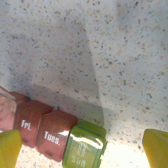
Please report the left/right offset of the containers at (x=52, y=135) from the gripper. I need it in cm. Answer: 2.4 cm to the left
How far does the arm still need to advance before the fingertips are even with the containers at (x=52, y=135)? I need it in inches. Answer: 0.7 in
